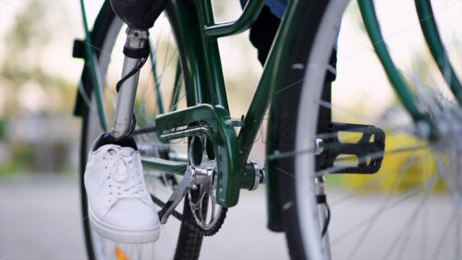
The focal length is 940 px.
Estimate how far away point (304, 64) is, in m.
1.214
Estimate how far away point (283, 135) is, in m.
1.241
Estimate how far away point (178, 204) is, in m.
1.559
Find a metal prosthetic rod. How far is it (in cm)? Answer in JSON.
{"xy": [129, 81], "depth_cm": 151.4}
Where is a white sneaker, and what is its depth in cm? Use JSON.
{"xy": [119, 196], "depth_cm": 149.7}
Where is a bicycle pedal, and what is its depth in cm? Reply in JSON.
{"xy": [352, 150], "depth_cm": 135.2}
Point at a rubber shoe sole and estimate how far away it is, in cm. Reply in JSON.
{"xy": [123, 233], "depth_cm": 147.0}
